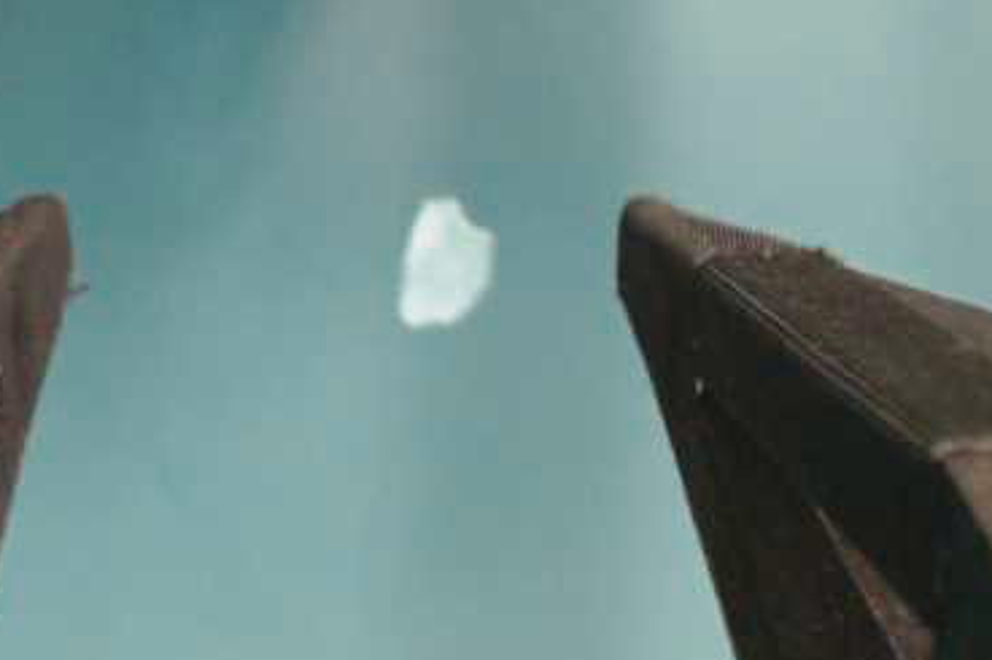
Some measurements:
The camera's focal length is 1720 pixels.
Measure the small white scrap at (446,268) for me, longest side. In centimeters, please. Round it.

It's about 2 cm long.

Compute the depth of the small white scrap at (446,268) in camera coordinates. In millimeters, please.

Close to 247 mm.

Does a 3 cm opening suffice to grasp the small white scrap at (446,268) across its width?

yes

